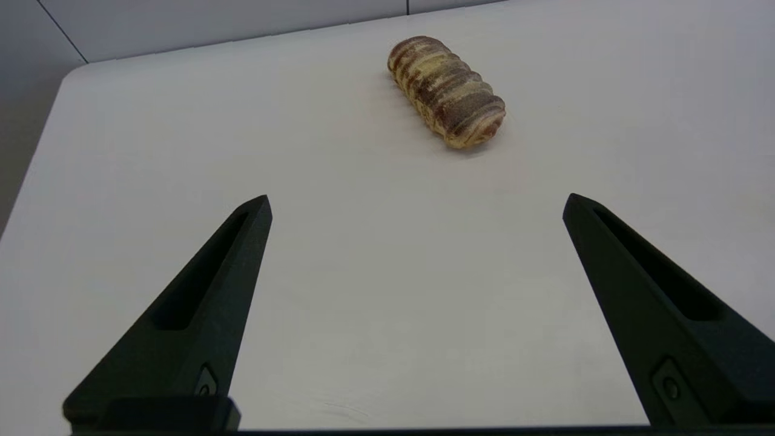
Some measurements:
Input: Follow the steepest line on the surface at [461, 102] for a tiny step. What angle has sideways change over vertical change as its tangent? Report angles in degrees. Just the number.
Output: 71
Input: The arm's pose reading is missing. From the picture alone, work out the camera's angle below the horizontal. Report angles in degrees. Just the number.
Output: 57
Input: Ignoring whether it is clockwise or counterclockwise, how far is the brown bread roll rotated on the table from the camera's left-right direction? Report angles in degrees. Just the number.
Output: 59
